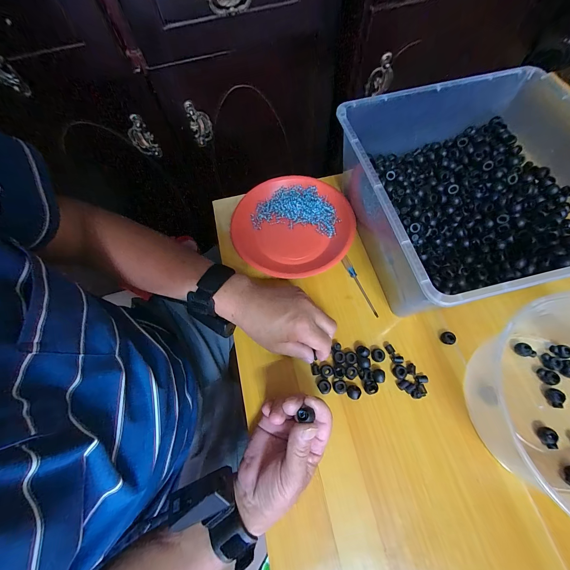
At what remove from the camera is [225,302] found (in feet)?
1.04

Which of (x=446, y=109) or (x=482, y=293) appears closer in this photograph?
(x=482, y=293)

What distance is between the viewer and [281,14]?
16.05 inches

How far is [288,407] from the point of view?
259 mm

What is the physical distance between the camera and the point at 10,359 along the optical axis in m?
0.18

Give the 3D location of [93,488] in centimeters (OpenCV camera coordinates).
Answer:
(-16.9, 17.9, 23.2)

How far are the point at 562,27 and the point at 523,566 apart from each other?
1157mm

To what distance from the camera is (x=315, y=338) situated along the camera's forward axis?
0.31 m

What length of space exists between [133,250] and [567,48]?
3.937 ft

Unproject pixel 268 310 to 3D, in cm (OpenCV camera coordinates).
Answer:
(-2.0, 3.0, 31.3)

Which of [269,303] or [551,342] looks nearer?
[269,303]

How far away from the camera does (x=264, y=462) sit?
0.28 meters

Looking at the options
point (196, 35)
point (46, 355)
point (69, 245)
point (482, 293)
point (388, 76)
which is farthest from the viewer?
point (388, 76)

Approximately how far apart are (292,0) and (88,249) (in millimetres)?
465

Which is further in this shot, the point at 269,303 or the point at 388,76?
the point at 388,76

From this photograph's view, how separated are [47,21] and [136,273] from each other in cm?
35.1

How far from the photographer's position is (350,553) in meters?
0.28

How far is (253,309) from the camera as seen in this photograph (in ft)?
1.03

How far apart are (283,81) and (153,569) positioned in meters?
0.72

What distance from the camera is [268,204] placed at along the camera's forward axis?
45.8 centimetres

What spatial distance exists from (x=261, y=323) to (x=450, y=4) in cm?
56.9

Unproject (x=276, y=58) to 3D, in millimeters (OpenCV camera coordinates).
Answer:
(-15, -397, 460)

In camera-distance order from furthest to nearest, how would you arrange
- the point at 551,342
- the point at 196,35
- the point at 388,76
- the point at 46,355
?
1. the point at 388,76
2. the point at 196,35
3. the point at 551,342
4. the point at 46,355
